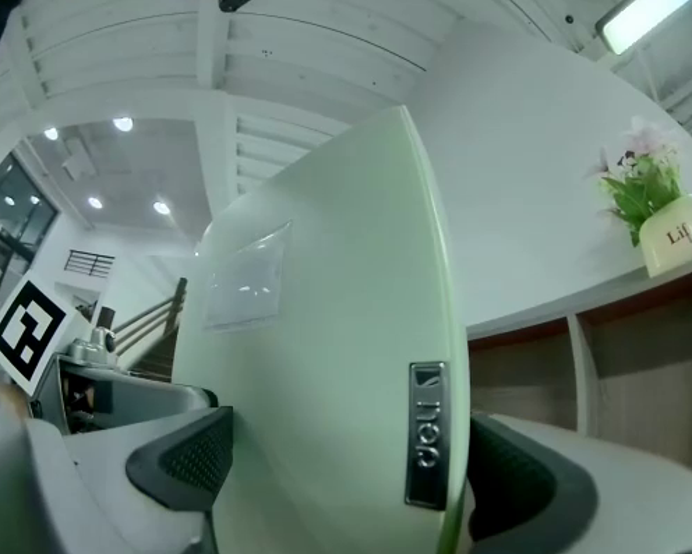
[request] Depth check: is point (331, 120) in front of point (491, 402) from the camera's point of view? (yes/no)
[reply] No.
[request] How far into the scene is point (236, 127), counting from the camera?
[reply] 153 centimetres.
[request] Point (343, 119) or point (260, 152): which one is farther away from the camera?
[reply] Point (260, 152).
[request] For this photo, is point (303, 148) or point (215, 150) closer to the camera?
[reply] Point (215, 150).
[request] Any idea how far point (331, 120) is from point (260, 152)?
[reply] 84 centimetres.
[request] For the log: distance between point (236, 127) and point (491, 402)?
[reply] 233 centimetres.
